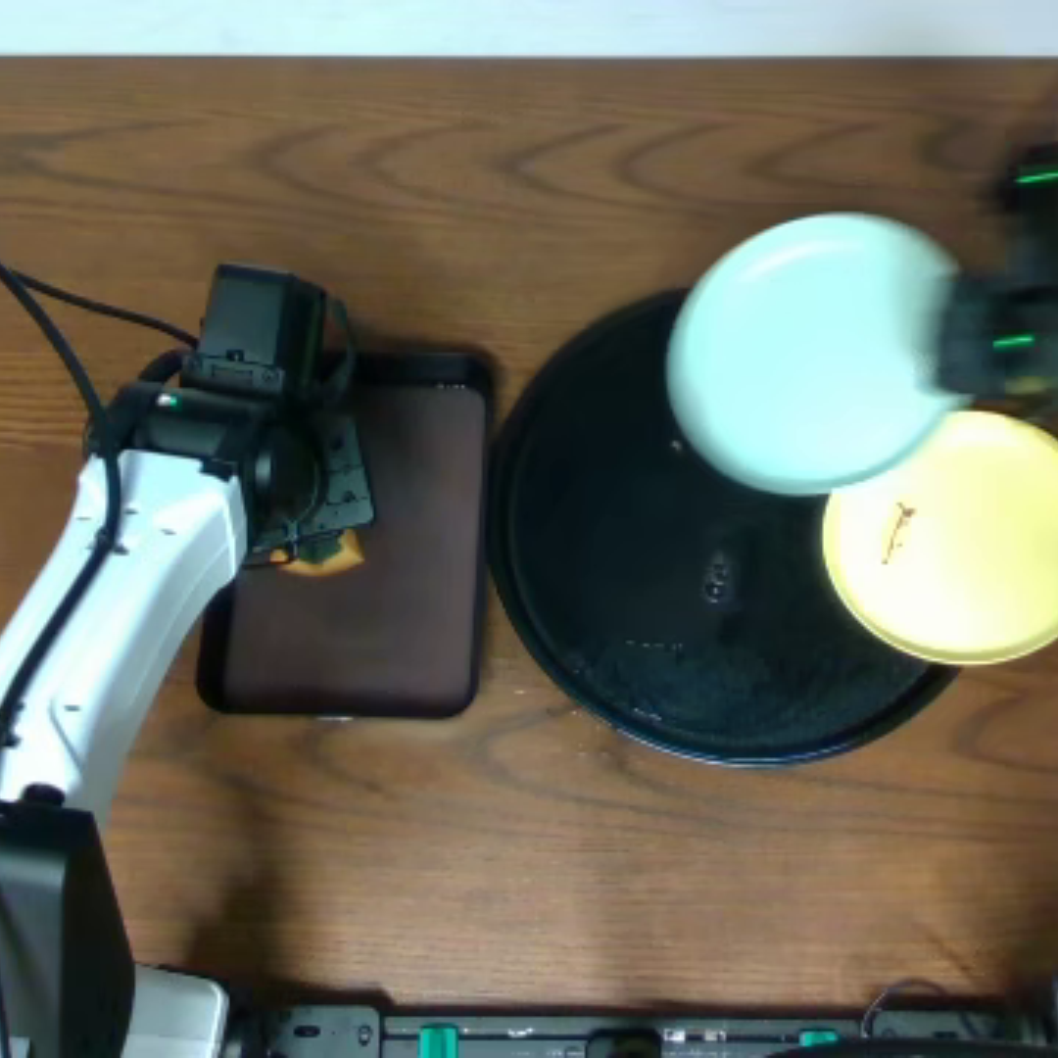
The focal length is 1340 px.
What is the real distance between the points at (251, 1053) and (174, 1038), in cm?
8.9
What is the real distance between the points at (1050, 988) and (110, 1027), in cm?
47.8
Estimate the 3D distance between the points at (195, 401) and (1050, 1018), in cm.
53.3
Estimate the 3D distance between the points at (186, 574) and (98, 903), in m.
0.144
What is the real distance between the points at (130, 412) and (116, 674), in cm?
14.7
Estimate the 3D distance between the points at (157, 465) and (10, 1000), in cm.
22.3
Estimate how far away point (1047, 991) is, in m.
0.702
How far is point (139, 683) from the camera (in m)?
0.511
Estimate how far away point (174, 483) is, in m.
0.556
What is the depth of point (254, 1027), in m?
0.708
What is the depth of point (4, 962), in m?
0.425
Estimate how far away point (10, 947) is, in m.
0.424
